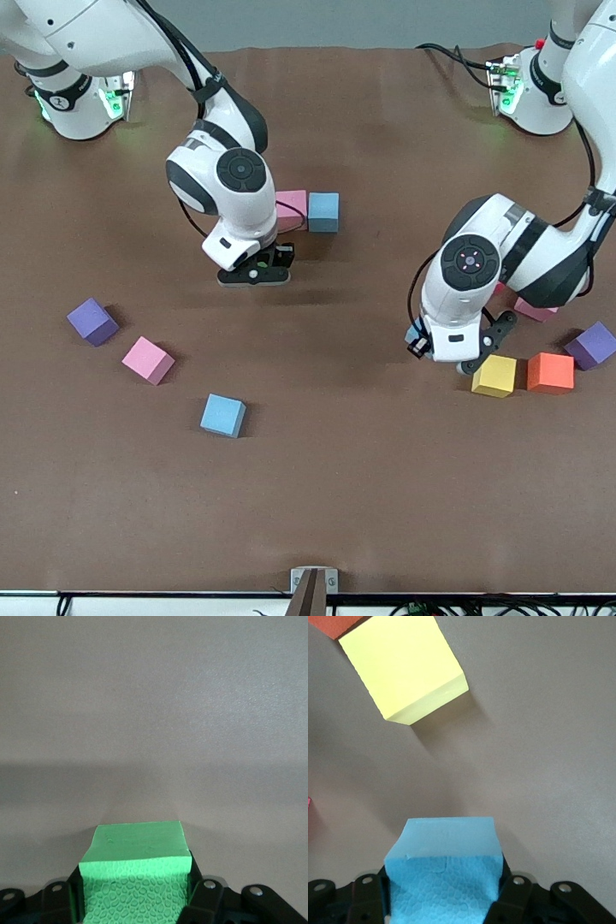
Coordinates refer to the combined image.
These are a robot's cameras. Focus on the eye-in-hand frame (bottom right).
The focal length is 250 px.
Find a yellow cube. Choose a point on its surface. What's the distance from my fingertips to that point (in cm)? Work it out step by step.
Where the fingertips would meet: at (449, 866), depth ~ 16.4 cm
Yellow cube: at (402, 664), depth ~ 16.0 cm
Forward = object depth - fingertip depth = 16.0 - 16.4 = -0.4 cm
Right of the fingertips ~ -3.0 cm
Down from the fingertips ~ -13.2 cm
Total distance = sqrt(forward**2 + right**2 + down**2) = sqrt((-0.4)**2 + (-3.0)**2 + (-13.2)**2) = 13.5 cm
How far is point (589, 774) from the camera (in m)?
0.218
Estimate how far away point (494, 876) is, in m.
0.117
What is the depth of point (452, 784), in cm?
22.9
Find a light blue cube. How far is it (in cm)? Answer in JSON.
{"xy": [444, 862], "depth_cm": 11.6}
